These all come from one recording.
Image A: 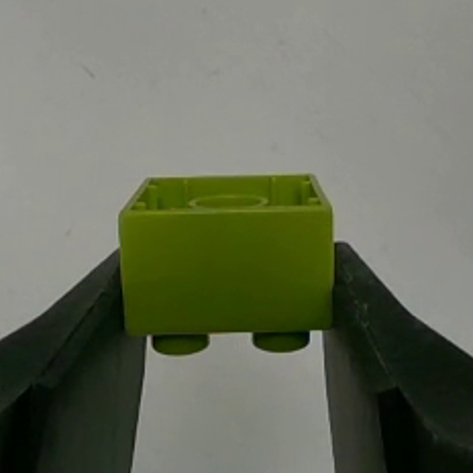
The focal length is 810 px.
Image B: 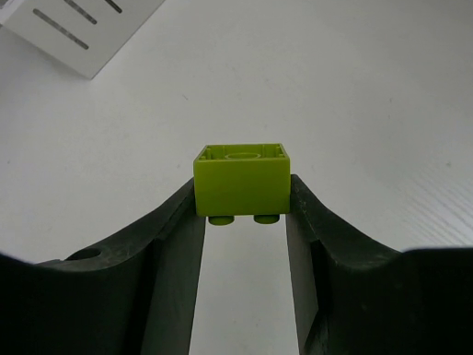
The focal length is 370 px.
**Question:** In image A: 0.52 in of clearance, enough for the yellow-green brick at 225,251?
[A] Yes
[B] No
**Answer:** B

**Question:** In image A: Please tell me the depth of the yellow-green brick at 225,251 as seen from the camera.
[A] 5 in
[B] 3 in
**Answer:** A

